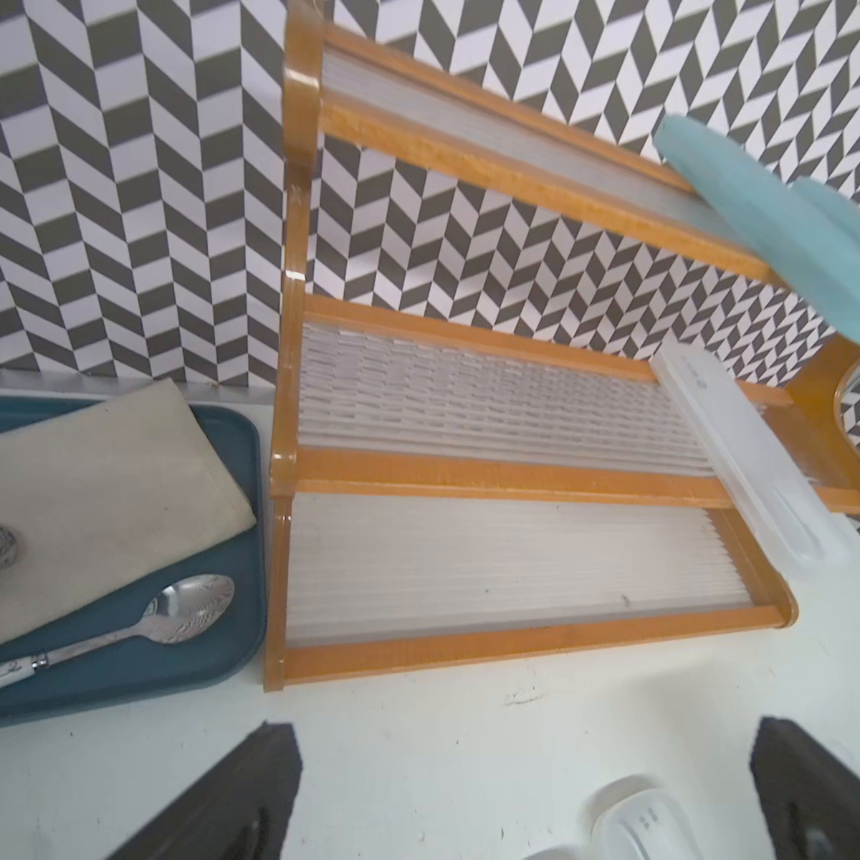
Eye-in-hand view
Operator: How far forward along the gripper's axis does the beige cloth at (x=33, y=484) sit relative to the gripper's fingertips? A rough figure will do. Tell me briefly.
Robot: Close to 0.21 m.
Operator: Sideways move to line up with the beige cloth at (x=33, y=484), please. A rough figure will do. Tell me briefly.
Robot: 0.31 m left, approximately.
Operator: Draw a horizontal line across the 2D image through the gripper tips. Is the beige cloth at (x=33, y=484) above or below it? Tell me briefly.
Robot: The beige cloth at (x=33, y=484) appears above the gripper tips in the 2D image.
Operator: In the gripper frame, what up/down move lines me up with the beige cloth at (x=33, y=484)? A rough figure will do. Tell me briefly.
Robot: Move the gripper 0.07 m down.
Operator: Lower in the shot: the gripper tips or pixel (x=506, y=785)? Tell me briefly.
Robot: Pixel (x=506, y=785) is lower in the shot.
